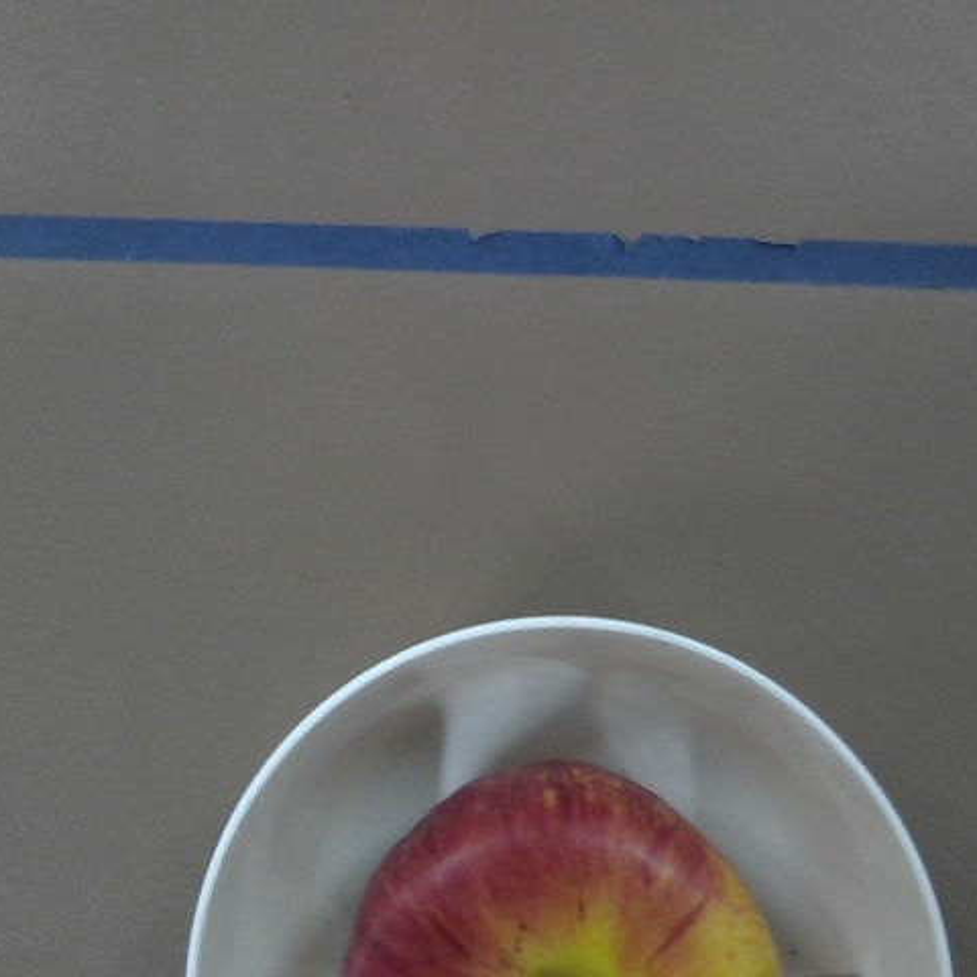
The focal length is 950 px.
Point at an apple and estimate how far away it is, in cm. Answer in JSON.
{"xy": [552, 870], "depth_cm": 14.3}
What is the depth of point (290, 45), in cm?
20.8
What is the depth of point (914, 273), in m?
0.198
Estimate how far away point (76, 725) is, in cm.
20.0
